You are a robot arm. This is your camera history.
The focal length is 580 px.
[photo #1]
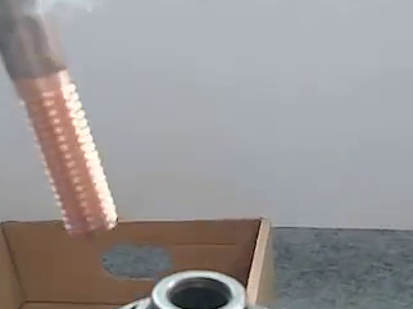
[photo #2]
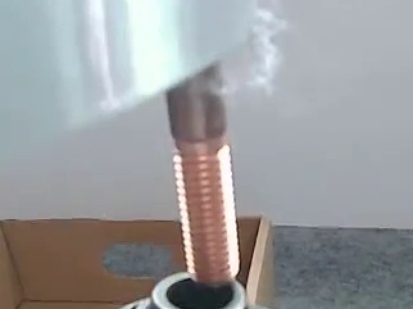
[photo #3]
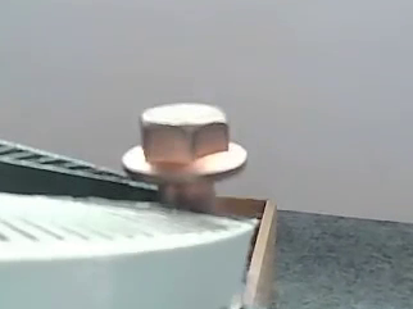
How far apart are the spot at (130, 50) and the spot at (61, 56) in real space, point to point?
About 5.9 centimeters
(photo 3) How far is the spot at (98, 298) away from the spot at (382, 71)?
About 38.2 centimeters
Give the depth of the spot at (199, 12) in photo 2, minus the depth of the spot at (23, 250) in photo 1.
-33.5 centimeters
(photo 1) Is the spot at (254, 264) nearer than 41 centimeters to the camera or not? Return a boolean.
True
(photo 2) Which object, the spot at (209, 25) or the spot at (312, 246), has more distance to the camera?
The spot at (312, 246)
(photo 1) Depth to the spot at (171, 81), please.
About 45.6 centimeters
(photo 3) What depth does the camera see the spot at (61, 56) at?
About 47.9 centimeters
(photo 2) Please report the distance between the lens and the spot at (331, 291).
About 38.5 centimeters
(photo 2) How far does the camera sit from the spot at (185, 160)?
About 10.1 centimeters
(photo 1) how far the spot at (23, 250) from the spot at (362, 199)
About 25.5 centimeters
